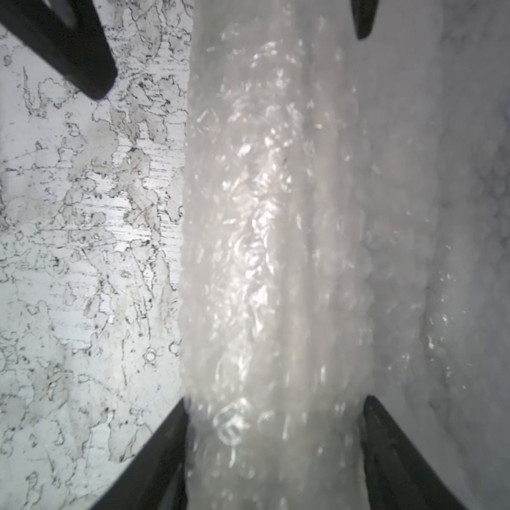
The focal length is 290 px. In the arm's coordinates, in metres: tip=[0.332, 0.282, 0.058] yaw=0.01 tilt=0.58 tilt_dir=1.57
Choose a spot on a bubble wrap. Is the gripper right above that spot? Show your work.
Bubble wrap: at (277, 359)
Going straight down, the gripper lands at: (281, 417)
Error right in the picture ≈ -0.002 m
Error up in the picture ≈ 0.022 m
Picture right, in the arm's axes = (cos(yaw), sin(yaw)) = (cos(0.01), sin(0.01)) = (1.000, 0.010)
Picture up, in the arm's axes = (-sin(yaw), cos(yaw)) = (-0.010, 1.000)
Move = error right * picture right + error up * picture up = -0.002 * (1.000, 0.010) + 0.022 * (-0.010, 1.000) = (-0.002, 0.022) m
New position = tip + move = (0.332, 0.282) + (-0.002, 0.022) = (0.330, 0.304) m
Length of the move = sqrt((-0.002)^2 + 0.022^2) = 0.022 m
Lined up (within 0.02 m)? 0.022 >= 0.02, so no
